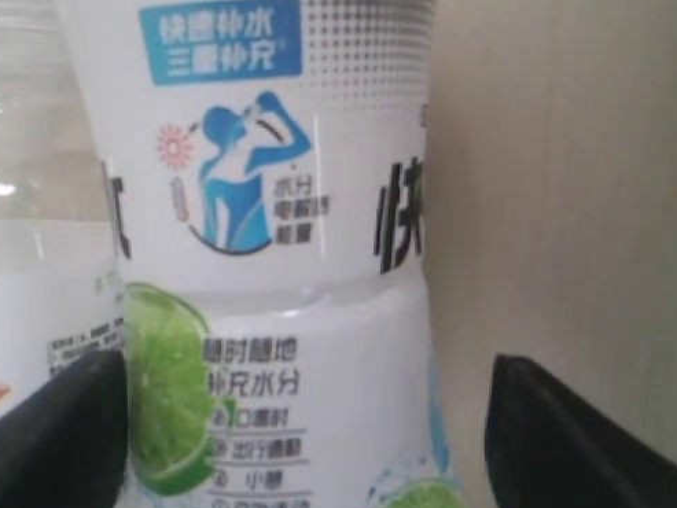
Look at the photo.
How far off is the lime bottle at pixel (271, 198) from whoever took this picture in m? Digits only. Answer: 0.096
Camera-to-point (411, 367) range in m? Digits only. Answer: 0.111
Of point (477, 374) and point (131, 251), which one is farther from the camera? Answer: point (477, 374)
